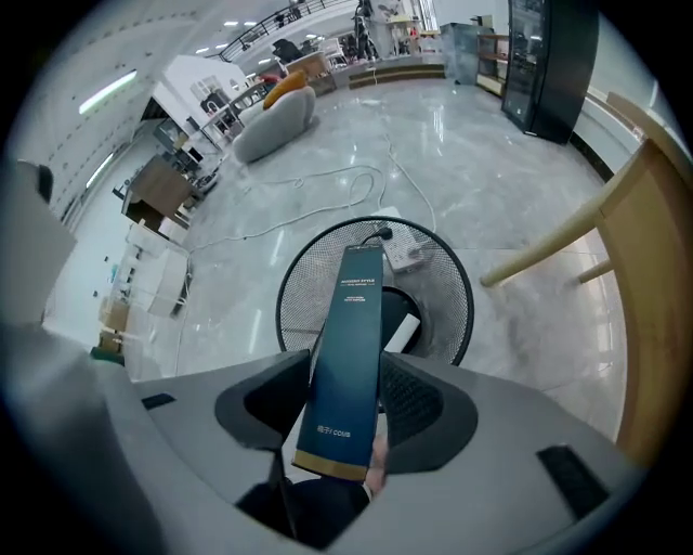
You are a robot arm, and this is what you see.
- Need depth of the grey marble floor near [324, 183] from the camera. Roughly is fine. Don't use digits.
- seventy centimetres
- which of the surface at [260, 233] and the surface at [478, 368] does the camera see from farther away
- the surface at [260, 233]
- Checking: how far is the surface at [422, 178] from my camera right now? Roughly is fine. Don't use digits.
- fifty-five centimetres
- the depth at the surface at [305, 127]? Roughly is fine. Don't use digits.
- one hundred fifteen centimetres
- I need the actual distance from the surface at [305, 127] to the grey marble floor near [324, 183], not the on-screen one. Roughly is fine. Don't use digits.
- one hundred two centimetres
